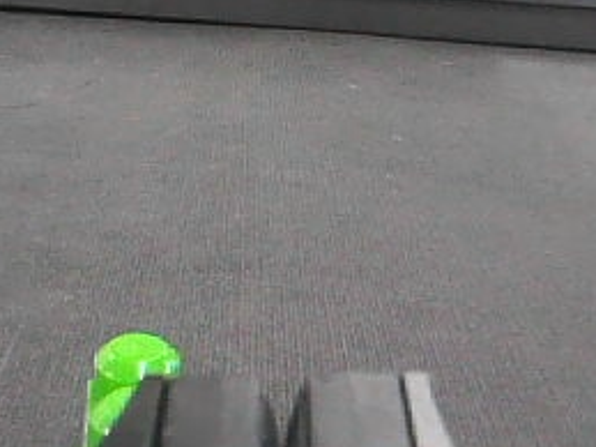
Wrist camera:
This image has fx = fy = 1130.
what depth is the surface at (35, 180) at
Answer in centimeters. 61 cm
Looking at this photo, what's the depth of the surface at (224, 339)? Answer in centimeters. 47 cm
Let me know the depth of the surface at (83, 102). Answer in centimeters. 74 cm
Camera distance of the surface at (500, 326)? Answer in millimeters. 503 mm
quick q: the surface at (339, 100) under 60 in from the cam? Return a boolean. true
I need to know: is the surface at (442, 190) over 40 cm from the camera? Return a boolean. true
